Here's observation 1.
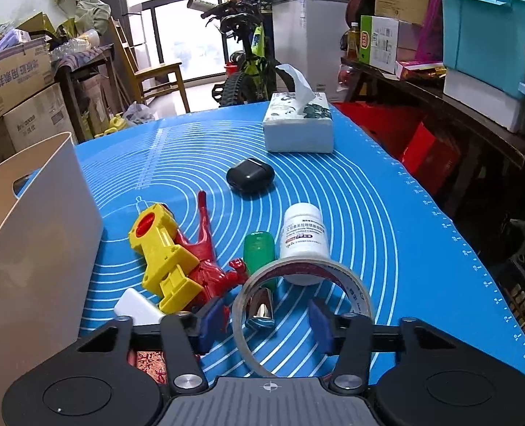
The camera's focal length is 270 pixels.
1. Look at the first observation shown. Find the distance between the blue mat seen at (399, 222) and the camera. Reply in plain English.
24.6 centimeters from the camera.
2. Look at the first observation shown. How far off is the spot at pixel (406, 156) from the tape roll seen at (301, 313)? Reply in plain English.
It's about 79.4 centimeters.
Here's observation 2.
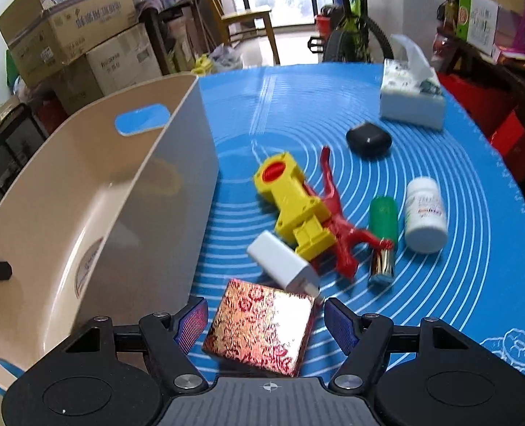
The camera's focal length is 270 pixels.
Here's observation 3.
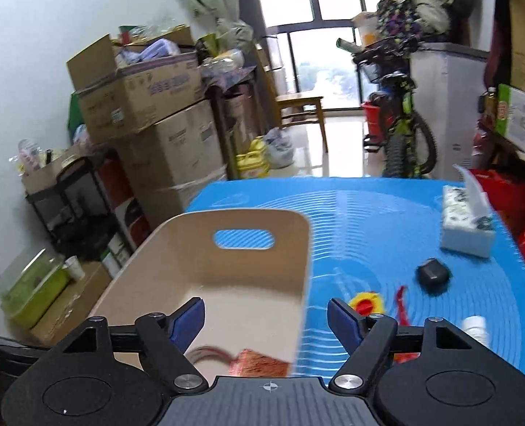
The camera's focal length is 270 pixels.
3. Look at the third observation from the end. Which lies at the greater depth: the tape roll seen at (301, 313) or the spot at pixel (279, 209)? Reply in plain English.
The spot at pixel (279, 209) is more distant.
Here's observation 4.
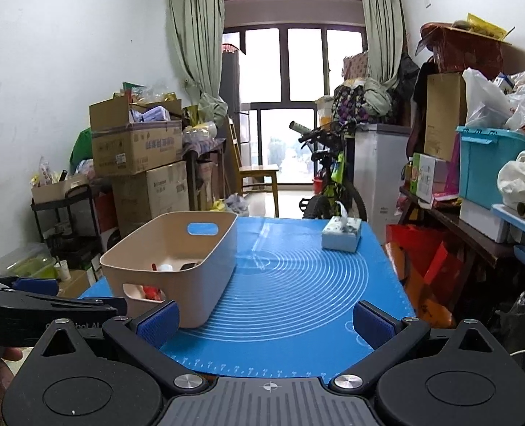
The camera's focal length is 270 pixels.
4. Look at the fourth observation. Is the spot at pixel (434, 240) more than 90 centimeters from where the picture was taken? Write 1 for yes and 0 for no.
1
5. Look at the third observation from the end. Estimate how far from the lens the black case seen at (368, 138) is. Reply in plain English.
27.8 centimeters.
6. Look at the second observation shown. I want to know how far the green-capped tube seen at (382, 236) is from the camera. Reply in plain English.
That's 19.7 centimeters.
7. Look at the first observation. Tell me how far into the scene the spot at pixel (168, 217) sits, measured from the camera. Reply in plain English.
Maybe 22.7 centimeters.
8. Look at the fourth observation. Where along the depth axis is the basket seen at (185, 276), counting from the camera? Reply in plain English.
Roughly 36.7 centimeters from the viewpoint.
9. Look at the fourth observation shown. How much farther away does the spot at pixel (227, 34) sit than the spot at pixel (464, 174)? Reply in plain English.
The spot at pixel (227, 34) sits 228.2 centimeters further back.
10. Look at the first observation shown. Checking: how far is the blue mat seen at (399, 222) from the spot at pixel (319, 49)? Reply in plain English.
roughly 129.0 centimeters
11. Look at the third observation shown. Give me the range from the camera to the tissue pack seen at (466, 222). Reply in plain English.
The tissue pack seen at (466, 222) sits about 33.0 centimeters away.
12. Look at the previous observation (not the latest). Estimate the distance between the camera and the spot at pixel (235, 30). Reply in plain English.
The depth is 151.6 centimeters.
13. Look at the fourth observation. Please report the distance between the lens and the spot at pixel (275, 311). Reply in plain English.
The camera is 45.7 centimeters from the spot at pixel (275, 311).
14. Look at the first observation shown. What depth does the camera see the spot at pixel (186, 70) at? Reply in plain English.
I'd estimate 275.5 centimeters.
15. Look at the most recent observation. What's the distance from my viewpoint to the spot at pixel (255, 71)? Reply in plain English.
Maybe 323.9 centimeters.
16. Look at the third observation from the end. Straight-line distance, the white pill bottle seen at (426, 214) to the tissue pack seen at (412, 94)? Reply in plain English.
Around 20.1 centimeters.
